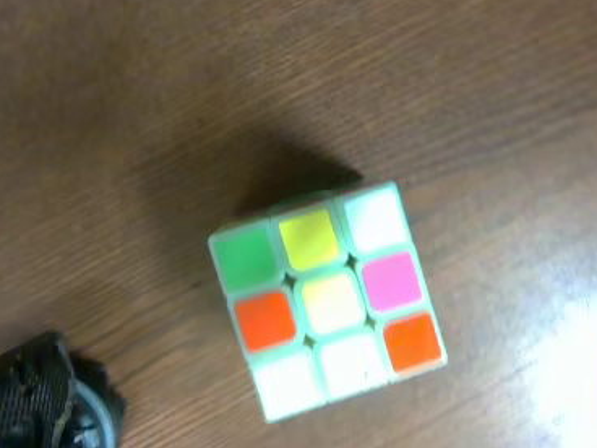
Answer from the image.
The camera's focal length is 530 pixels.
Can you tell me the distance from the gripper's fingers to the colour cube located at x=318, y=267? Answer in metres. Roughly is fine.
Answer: roughly 0.06 m
